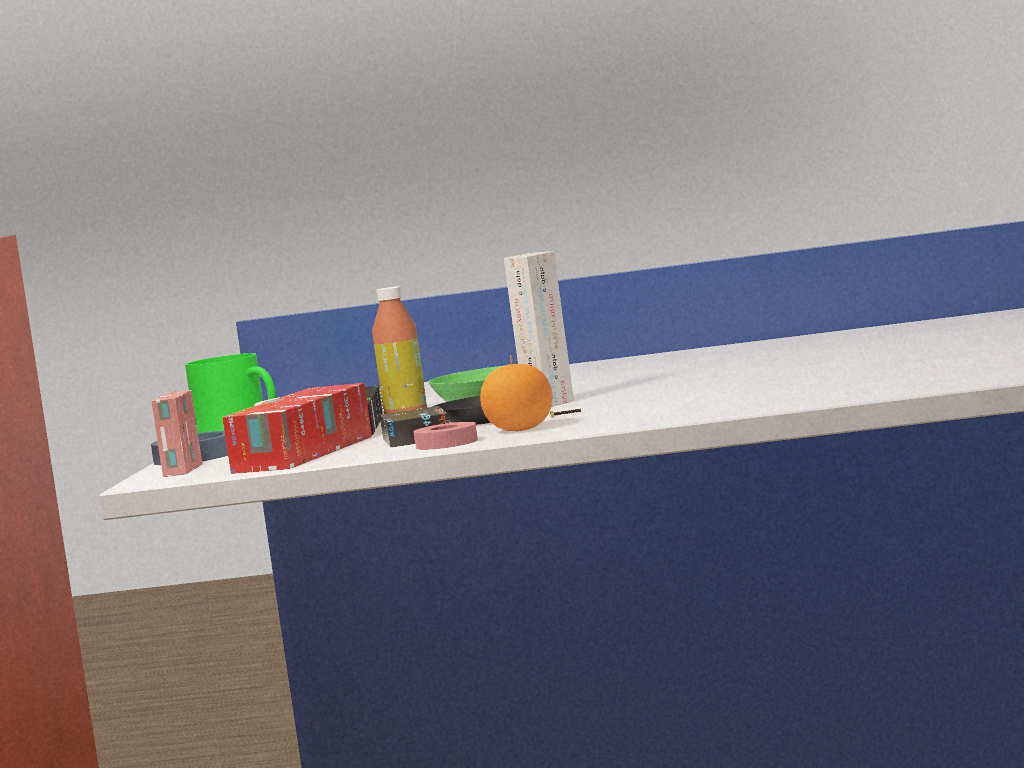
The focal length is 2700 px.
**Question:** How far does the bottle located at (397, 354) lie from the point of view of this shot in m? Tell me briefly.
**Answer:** Depth: 3.31 m.

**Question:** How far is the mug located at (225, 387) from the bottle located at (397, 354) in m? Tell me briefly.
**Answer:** It comes to 0.22 m.

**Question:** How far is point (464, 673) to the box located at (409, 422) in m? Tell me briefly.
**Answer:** Best guess: 0.83 m.

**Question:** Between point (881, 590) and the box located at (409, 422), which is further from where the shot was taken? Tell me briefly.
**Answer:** The farther one is point (881, 590).

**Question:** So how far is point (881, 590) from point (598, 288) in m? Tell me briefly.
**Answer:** It's about 0.57 m.

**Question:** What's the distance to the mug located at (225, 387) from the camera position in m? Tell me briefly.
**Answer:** It's 3.34 m away.

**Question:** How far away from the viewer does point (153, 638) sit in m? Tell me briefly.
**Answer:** The depth is 7.04 m.

